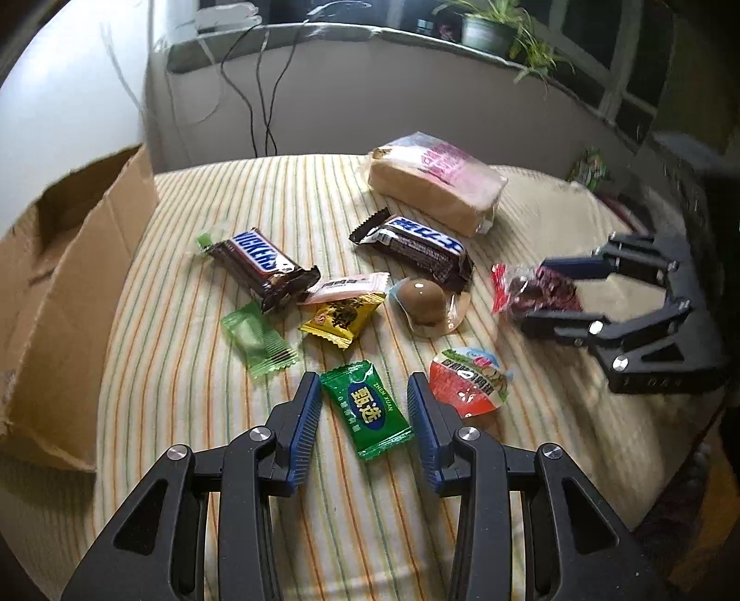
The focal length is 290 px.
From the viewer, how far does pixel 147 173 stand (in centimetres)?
17.2

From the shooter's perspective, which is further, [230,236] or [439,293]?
[230,236]

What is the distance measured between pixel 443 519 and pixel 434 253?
0.470ft

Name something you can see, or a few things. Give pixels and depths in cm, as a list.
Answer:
- dark green candy [368,409]: 11.2 cm
- red jelly cup [467,382]: 11.6 cm
- brown jelly cup [423,303]: 14.9 cm

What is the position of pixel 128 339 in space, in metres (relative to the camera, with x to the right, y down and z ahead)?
(-0.137, 0.019, 0.122)

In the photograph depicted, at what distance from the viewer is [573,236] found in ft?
0.817

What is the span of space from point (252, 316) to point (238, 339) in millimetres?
15

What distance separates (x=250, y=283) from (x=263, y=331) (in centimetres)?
2.8

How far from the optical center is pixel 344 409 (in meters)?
0.112

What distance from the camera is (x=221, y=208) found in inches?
8.06

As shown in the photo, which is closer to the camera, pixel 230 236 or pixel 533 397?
pixel 533 397

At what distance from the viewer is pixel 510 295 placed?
0.158m

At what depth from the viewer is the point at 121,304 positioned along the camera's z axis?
5.33 inches

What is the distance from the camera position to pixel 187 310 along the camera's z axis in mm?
142

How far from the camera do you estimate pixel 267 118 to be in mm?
471

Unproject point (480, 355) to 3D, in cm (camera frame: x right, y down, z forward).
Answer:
(5.6, 2.4, 12.8)

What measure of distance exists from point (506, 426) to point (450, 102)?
66.0 cm

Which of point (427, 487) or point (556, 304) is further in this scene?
point (556, 304)
